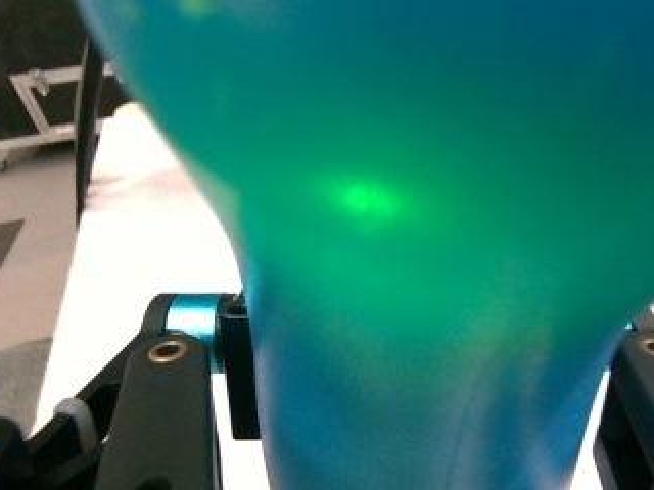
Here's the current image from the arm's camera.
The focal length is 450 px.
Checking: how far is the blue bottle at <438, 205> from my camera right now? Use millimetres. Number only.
45
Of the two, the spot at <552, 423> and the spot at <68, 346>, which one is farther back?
spot at <68, 346>
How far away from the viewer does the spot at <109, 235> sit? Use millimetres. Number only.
271
